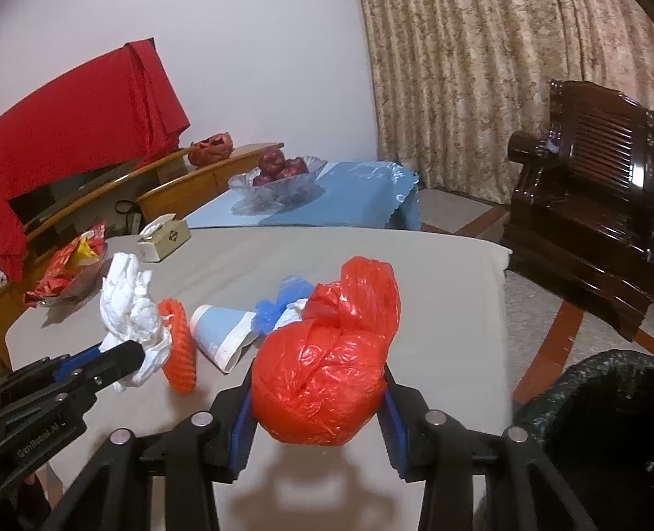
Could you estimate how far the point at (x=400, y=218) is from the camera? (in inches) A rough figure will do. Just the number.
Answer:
41
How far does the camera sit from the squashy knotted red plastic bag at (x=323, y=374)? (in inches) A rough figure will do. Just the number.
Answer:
3
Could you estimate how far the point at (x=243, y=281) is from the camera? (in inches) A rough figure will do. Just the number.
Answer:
18
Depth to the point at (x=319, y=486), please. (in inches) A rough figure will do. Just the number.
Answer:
7
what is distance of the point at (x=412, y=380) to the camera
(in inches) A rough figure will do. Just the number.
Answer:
10
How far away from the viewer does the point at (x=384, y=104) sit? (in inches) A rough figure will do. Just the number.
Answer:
88
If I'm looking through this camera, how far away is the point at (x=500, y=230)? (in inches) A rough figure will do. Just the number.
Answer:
59
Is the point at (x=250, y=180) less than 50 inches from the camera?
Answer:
yes
